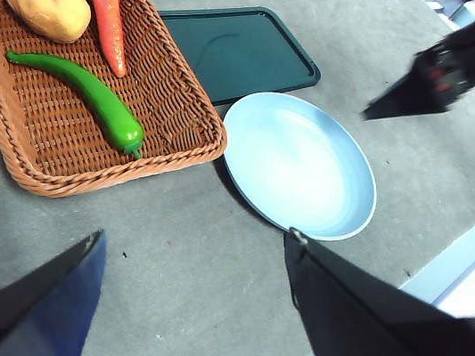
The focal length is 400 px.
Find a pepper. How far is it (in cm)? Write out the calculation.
Pixel: (108, 109)
Edges: (34, 53), (142, 143)
Span in pixels = √((142 − 34)² + (143 − 53)²) = 141 px
Actual span ≈ 14.2 cm
Depth = focal length × actual span ÷ span in pixels = 400 × 14.2 ÷ 141 = 40.3 cm
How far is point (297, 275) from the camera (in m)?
0.12
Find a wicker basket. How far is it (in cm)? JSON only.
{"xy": [184, 134], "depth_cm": 40.3}
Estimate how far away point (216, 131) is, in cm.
38.4
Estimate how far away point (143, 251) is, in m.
0.35
